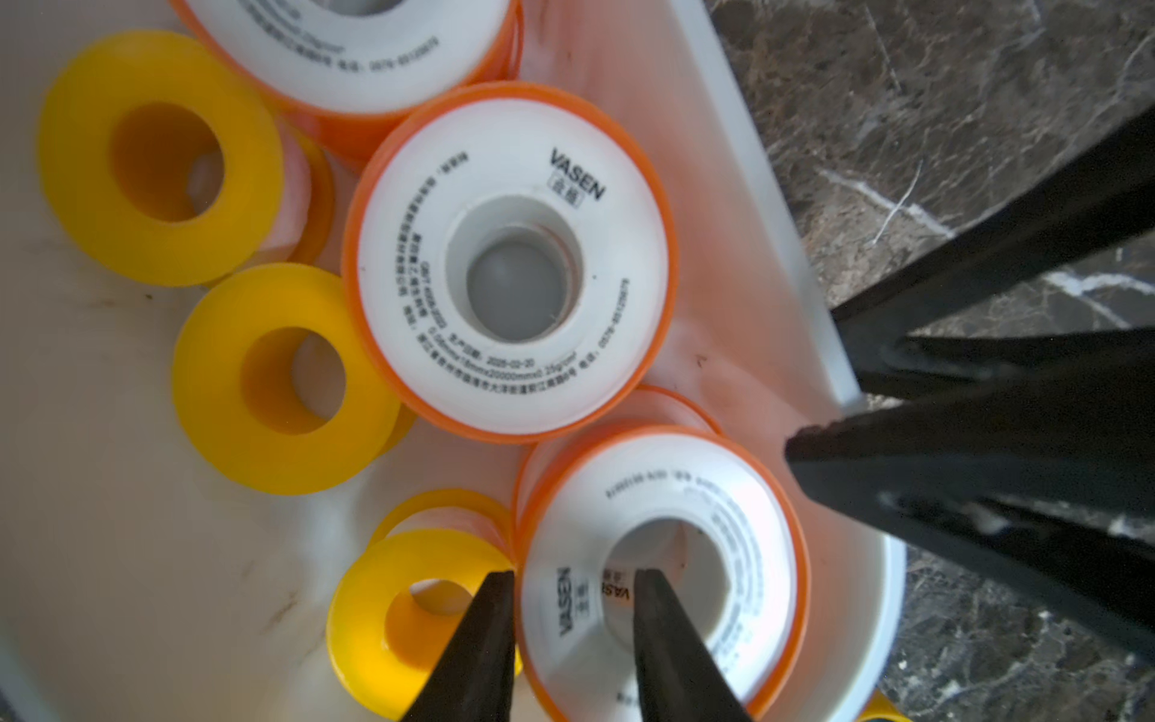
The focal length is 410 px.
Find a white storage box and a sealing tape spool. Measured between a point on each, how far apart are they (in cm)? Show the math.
White storage box: pixel (170, 577), depth: about 9.6 cm
Sealing tape spool: pixel (507, 174), depth: about 8.8 cm
Offset in the image plane: about 11.8 cm
Depth offset = 9.6 - 8.8 = 0.8 cm
Straight-line distance = sqrt(offset in the image plane^2 + depth offset^2) = sqrt(11.8^2 + 0.8^2) = 11.8 cm
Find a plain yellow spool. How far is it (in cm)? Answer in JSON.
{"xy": [271, 444], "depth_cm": 10.8}
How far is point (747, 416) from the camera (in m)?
0.117
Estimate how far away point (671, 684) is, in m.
0.063
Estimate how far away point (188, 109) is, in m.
0.101
